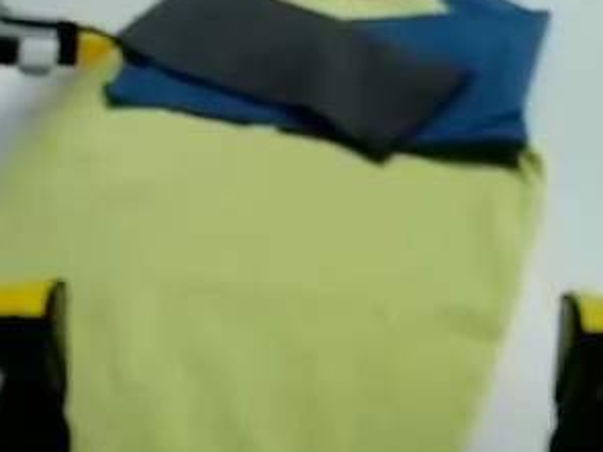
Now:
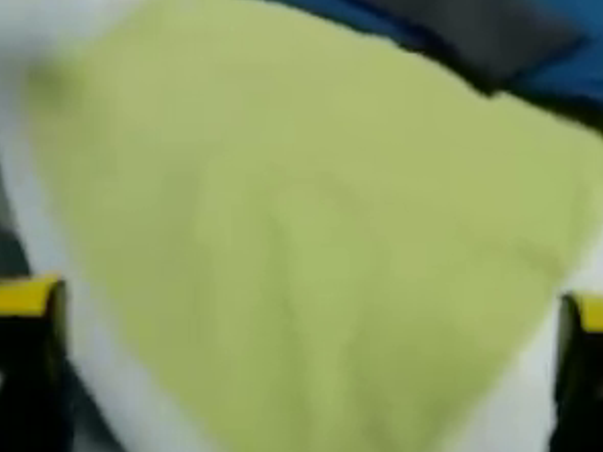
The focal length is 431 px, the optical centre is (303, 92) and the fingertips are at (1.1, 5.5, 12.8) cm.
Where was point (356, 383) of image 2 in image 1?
out of view
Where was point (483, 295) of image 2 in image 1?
[418, 372]
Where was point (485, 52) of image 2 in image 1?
[367, 118]
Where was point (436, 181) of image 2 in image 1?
[345, 267]
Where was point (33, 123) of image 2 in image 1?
out of view
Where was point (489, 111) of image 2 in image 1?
[386, 177]
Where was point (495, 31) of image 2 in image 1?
[374, 93]
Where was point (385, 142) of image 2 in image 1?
[286, 238]
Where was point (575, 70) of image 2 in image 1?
[465, 113]
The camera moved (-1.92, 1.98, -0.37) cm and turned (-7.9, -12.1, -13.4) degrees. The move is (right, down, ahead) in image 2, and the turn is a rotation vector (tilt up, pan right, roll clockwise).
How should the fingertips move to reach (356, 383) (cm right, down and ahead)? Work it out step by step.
Match in image 1: out of view, so can't triangulate
Depth by eye ≈ 13.1 cm
Right of the camera ≈ 1.9 cm
Down from the camera ≈ 10.7 cm
Offset = (right, down, depth) - fingertips = (1.9, 10.7, 13.1) - (1.1, 5.5, 12.8) = (0.8, 5.2, 0.3) cm
Between the fingers? no
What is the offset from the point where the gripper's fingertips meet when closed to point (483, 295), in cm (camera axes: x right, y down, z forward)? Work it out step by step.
Match in image 1: (418, 372)
Lens distortion: too large to triangulate
Depth by eye ≈ 14.6 cm
Right of the camera ≈ 7.1 cm
Down from the camera ≈ 8.0 cm
Offset = (right, down, depth) - fingertips = (7.1, 8.0, 14.6) - (1.1, 5.5, 12.8) = (6.0, 2.5, 1.8) cm
Between the fingers? no
